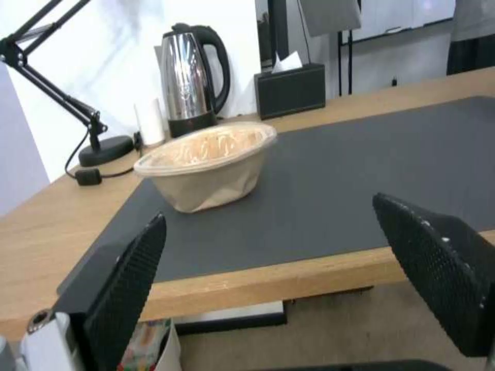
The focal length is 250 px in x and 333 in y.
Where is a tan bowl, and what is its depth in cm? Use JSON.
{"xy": [205, 169], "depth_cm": 30.2}
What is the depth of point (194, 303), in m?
0.249
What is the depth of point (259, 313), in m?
1.243
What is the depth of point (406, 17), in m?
2.355
